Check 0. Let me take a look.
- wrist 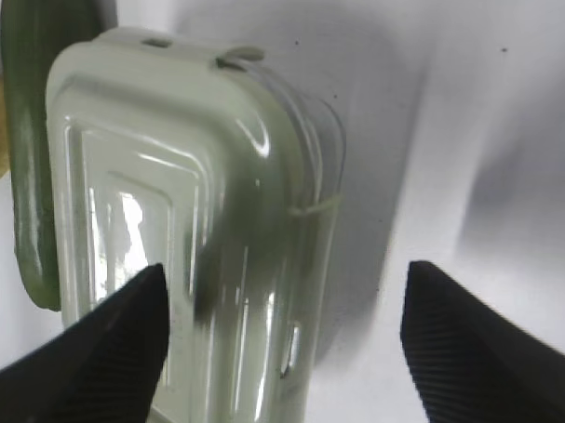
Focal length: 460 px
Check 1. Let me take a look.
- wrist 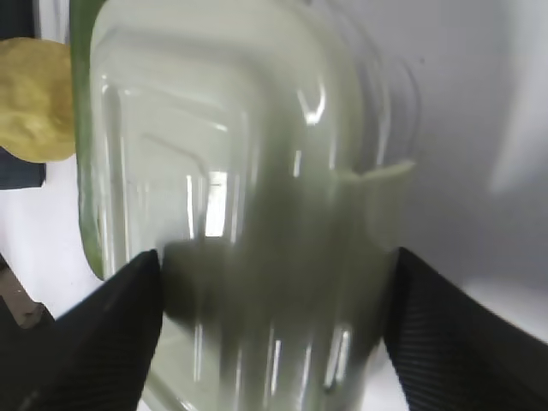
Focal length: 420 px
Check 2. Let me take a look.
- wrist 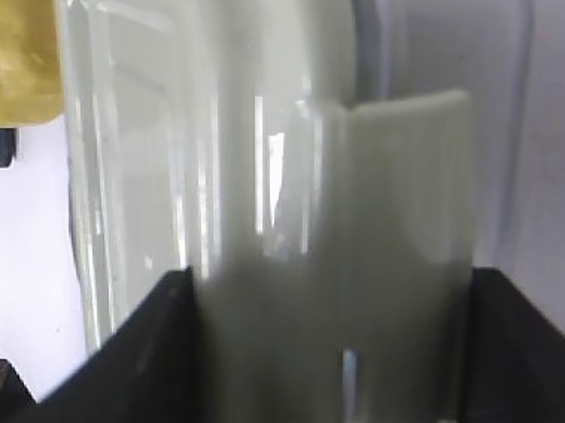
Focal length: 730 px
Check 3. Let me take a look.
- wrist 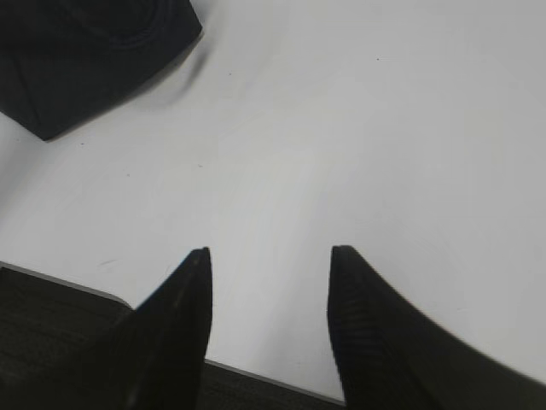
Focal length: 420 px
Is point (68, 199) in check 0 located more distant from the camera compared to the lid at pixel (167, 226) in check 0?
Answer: yes
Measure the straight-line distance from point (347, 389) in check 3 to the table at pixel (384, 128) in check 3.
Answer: 36.5 centimetres
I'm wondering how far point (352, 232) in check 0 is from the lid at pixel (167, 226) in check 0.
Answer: 6.8 centimetres
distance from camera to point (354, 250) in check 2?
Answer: 9.6 centimetres
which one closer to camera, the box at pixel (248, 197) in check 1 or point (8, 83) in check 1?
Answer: the box at pixel (248, 197) in check 1
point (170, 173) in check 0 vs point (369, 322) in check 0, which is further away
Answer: point (369, 322) in check 0
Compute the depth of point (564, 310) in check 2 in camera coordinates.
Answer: 14.3 centimetres
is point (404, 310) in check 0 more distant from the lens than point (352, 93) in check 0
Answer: no
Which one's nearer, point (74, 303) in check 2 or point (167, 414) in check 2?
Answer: point (167, 414) in check 2
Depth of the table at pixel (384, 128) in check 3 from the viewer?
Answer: 43.7 centimetres
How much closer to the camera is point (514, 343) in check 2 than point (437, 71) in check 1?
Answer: 2.6 centimetres
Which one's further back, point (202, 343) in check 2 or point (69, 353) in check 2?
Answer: point (69, 353) in check 2
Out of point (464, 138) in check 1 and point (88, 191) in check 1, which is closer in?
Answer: point (464, 138) in check 1
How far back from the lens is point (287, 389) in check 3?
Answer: 29.8 centimetres
